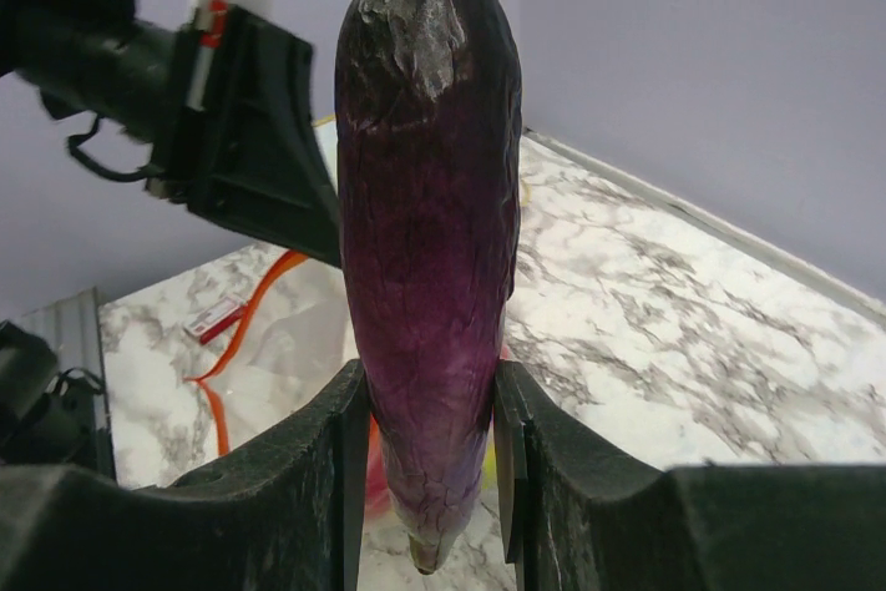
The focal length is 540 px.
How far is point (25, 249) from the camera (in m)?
0.683
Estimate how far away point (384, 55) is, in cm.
9.0
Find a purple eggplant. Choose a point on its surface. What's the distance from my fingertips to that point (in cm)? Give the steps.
Where the fingertips would meet: pixel (436, 369), depth ≈ 14.9 cm
Purple eggplant: pixel (429, 121), depth ≈ 9.5 cm
Forward = object depth − fingertip depth = 9.5 − 14.9 = -5.4 cm
Right of the fingertips ≈ 0.1 cm
Down from the fingertips ≈ -5.0 cm
Total distance = √(forward² + right² + down²) = √((-5.4)² + 0.1² + (-5.0)²) = 7.4 cm
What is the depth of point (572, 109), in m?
0.861
